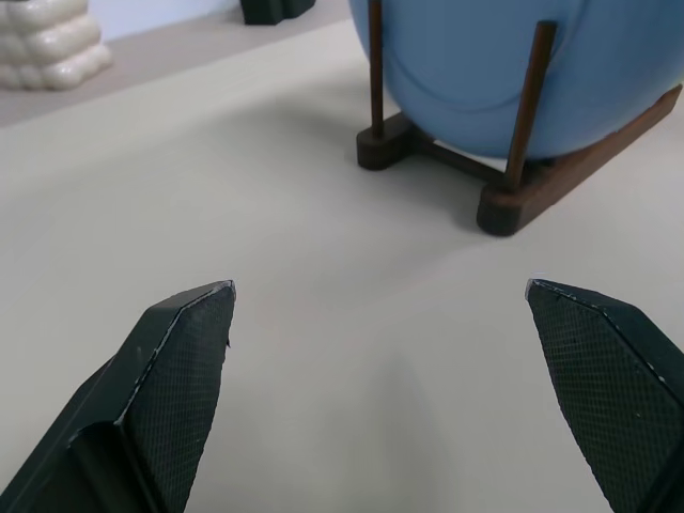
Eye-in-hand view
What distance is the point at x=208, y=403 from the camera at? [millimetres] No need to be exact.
approx. 83 millimeters
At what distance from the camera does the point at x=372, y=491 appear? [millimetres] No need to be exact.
approx. 119 millimeters
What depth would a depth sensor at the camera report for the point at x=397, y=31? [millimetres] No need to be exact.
approx. 223 millimeters
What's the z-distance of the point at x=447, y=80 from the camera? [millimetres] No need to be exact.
approx. 215 millimeters
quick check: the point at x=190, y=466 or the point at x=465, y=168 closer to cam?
the point at x=190, y=466
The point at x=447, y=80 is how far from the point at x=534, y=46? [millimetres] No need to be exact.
approx. 55 millimeters
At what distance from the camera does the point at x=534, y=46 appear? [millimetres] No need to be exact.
approx. 165 millimeters
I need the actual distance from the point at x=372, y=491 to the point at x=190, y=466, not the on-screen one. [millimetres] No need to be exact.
approx. 66 millimeters
